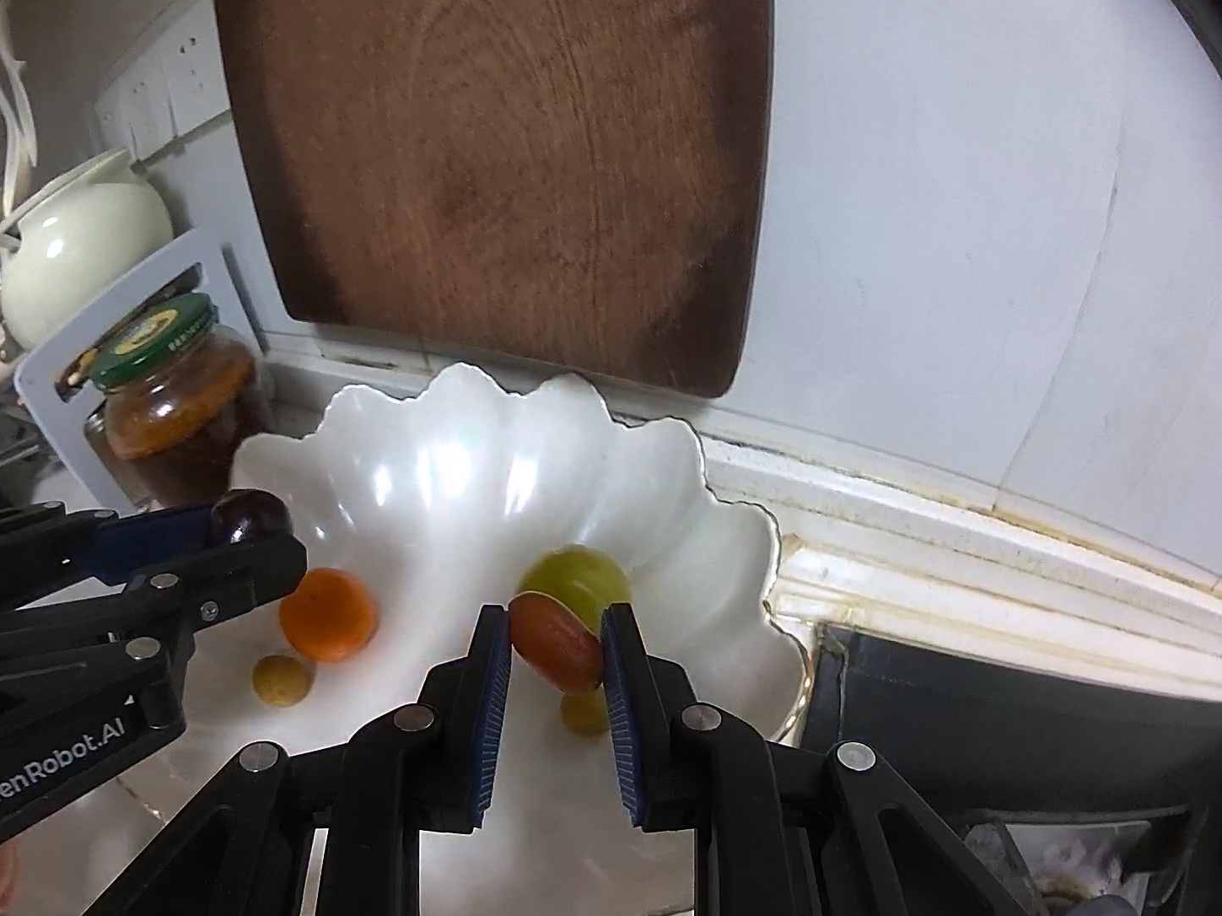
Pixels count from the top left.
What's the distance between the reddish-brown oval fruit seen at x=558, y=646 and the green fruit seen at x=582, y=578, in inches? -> 3.4 in.
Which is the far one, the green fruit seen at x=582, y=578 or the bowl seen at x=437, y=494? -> The bowl.
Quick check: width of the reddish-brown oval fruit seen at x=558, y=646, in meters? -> 0.015 m.
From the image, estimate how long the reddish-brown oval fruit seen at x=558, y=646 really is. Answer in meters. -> 0.028 m.
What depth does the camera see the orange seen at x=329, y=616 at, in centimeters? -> 20.9 cm.
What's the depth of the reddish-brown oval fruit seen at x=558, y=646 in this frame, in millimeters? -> 111 mm.
